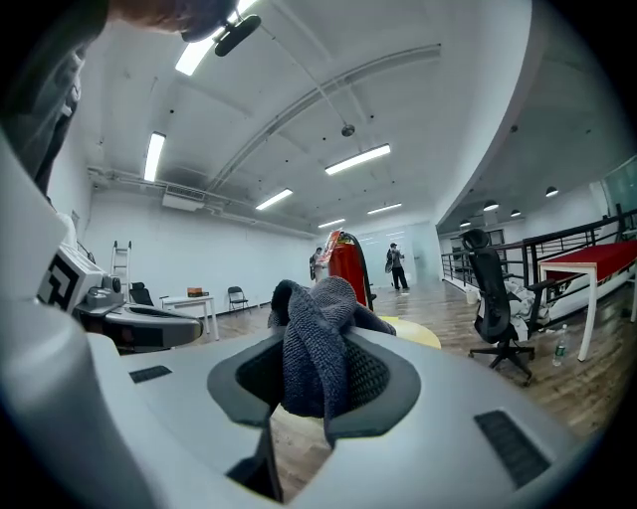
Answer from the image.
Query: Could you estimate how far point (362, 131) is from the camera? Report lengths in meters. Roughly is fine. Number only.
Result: 2.57
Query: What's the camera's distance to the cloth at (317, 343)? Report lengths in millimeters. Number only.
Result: 70
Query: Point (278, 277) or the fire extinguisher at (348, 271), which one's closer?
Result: fire extinguisher at (348, 271)
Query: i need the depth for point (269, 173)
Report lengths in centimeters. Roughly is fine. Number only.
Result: 367
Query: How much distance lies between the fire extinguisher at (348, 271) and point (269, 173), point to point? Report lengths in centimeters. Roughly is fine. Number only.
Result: 409
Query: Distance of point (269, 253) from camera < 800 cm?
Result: Yes.
